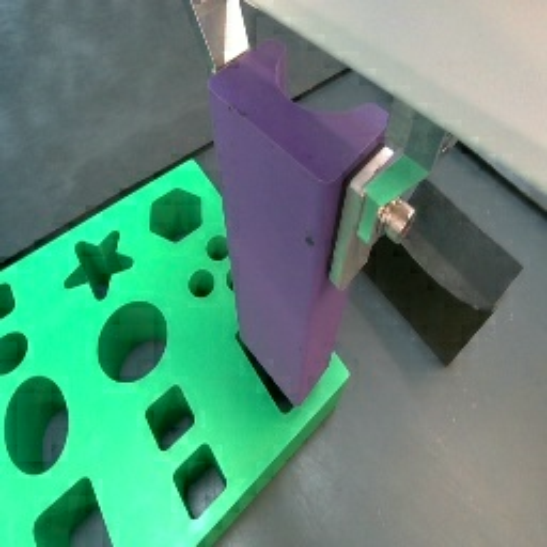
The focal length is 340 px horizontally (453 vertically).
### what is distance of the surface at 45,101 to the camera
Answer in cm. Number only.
34.3

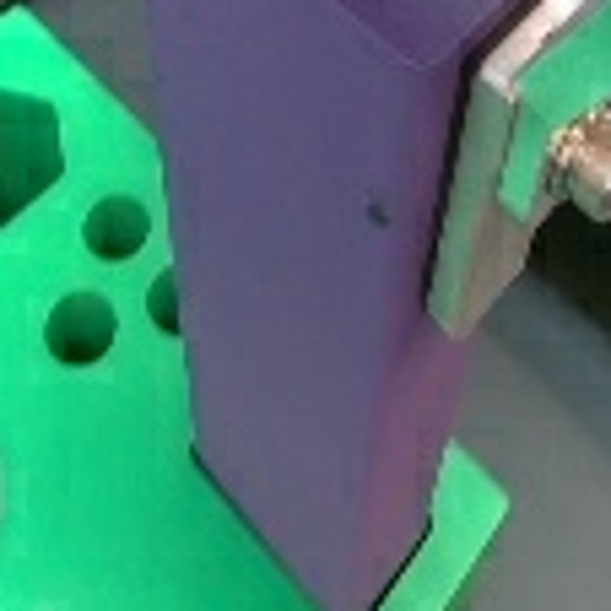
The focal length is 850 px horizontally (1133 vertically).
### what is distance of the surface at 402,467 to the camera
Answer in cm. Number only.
17.8

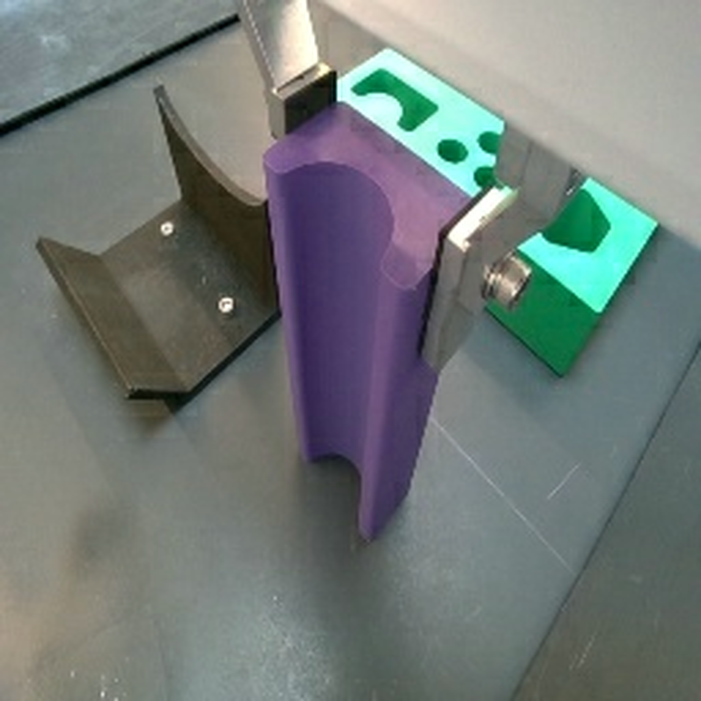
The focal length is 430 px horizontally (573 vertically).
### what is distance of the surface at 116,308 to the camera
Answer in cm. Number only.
27.2

